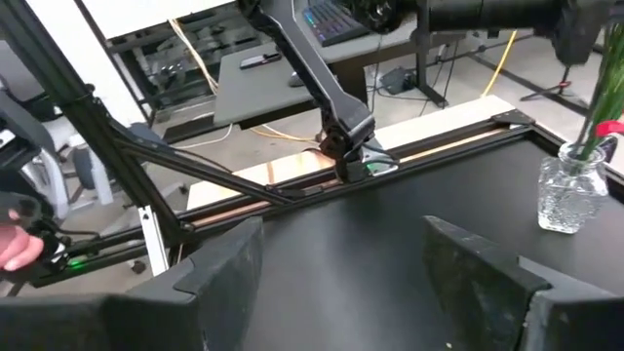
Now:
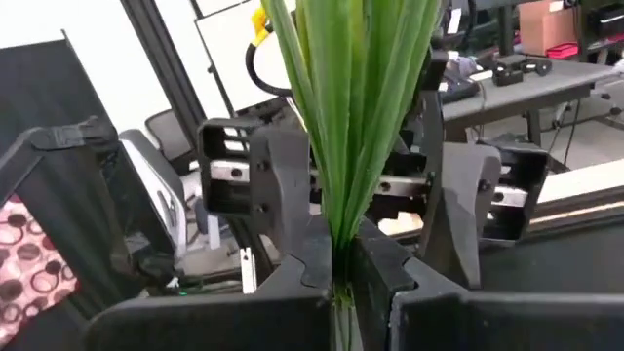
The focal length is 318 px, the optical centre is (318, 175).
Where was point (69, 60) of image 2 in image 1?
out of view
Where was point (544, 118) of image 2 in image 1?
[430, 55]
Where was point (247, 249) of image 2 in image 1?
[146, 207]
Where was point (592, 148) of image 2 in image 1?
[464, 82]
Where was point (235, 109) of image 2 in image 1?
[107, 37]
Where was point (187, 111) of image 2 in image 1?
[32, 45]
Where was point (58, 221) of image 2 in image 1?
out of view
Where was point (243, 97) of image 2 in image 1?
[116, 22]
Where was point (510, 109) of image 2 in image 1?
[403, 48]
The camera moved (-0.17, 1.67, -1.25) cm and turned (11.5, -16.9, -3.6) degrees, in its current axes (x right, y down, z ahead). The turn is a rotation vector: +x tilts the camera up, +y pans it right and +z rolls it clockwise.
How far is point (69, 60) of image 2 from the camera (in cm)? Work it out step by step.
Same point in image 1: out of view, so can't triangulate
Depth by eye: about 198.1 cm
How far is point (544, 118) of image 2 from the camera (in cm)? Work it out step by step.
Same point in image 1: (430, 55)
Lens distortion: small
Without the rotation = (430, 55) rotated by (-11.5, 16.9, 3.6) degrees = (548, 121)
Disparity in x = 548 - 544 = 4 px, too small to triangulate
Depth by eye: about 279.0 cm
